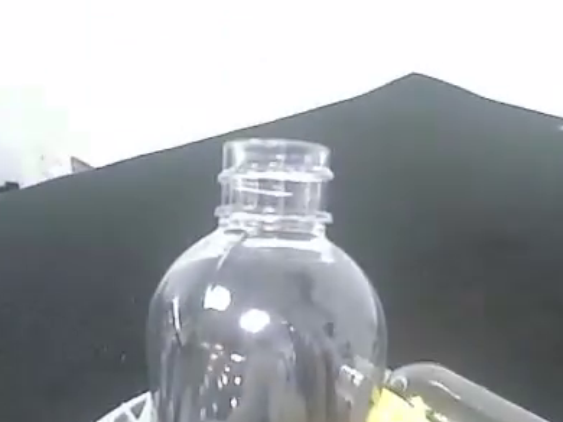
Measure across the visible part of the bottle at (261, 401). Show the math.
Physical size ≈ 3.7 cm
Endpoints: (153, 401), (373, 401)
Apparent size = 373 - 153 = 220 px
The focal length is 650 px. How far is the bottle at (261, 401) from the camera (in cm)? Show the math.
Depth = focal length * physical size / apparent size = 650 * 3.7 / 220 = 10.9 cm
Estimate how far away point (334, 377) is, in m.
0.11
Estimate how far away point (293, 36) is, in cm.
84.8
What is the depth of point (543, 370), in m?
0.32
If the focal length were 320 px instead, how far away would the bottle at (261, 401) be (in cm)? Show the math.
Depth = focal length * physical size / apparent size = 320 * 3.7 / 220 = 5.4 cm
